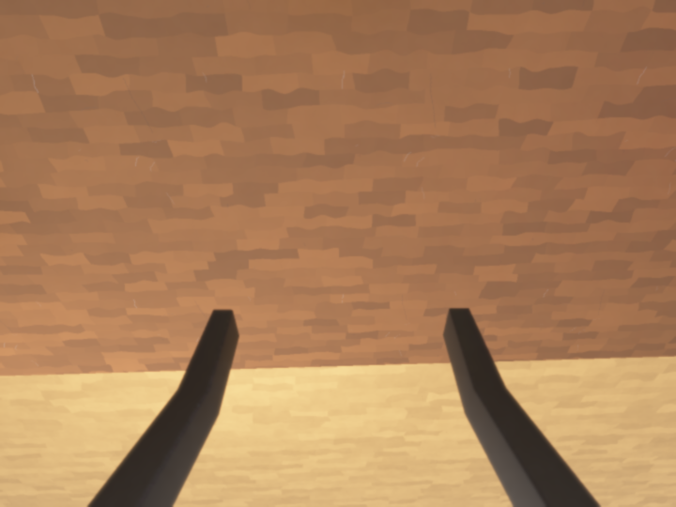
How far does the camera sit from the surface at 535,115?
27.5cm
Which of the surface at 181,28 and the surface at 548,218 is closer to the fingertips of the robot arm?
The surface at 181,28
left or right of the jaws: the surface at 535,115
Right
